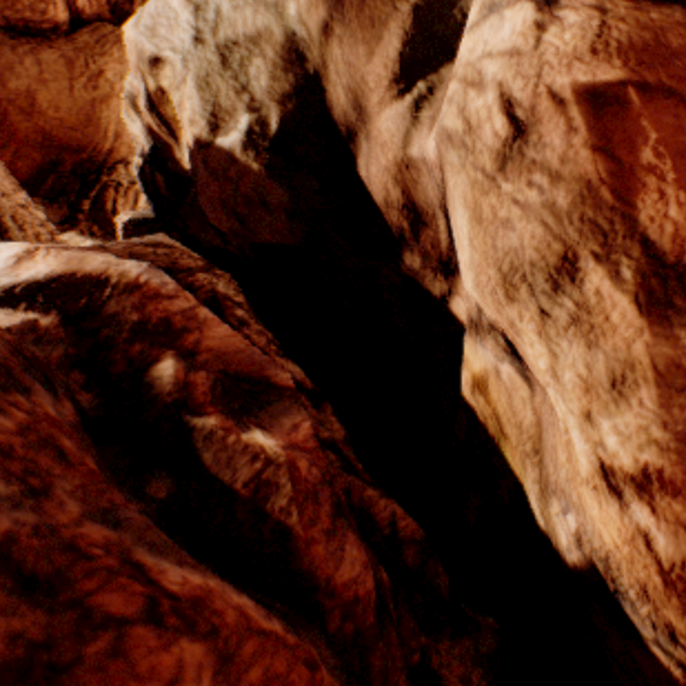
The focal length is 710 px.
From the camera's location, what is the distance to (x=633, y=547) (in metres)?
4.70

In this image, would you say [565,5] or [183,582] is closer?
[183,582]

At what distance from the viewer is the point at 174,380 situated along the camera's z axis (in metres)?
5.29

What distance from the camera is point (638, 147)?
397 centimetres

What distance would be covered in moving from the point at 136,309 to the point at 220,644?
305cm

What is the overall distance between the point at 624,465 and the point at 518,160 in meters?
2.09

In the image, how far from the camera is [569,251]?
4.45 meters

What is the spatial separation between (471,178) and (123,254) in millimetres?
4681

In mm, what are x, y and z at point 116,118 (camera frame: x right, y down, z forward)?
(-7954, -8246, 26577)

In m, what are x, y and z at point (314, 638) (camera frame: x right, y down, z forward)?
(-0.10, 1.52, 4.18)

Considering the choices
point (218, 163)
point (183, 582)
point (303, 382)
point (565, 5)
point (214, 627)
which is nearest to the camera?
point (214, 627)

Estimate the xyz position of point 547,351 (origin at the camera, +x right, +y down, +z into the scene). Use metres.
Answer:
(1.45, 0.05, 4.90)

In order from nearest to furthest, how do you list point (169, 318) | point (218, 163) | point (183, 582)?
point (183, 582)
point (169, 318)
point (218, 163)

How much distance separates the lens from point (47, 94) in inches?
994

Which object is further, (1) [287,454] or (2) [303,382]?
(2) [303,382]

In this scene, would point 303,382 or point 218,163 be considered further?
point 218,163

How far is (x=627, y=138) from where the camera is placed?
4.00m

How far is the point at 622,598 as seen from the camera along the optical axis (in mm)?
5140

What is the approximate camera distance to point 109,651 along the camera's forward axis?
2928 mm

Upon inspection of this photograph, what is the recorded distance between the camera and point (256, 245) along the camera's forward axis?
945cm

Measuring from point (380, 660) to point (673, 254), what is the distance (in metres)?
3.03

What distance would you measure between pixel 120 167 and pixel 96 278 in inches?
863

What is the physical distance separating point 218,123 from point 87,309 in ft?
14.9
